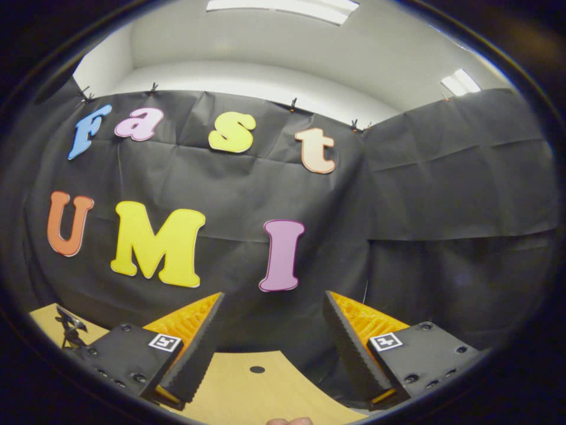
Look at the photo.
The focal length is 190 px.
**Question:** Point to any booth wall, then give the depth in cm. Write "not visible" for anything that's not in the picture.
**Answer:** (427, 195), 78.1 cm

**Question:** distance from the surface at (404, 105) to the surface at (226, 127) in cm? Reply in plain English.
**Answer:** Going straight from the surface at (404, 105) to the surface at (226, 127) covers 328.2 cm.

**Question:** Judging by depth only, is the surface at (352, 173) nearer to the viewer than the surface at (304, 211)? True or false?
**Answer:** false

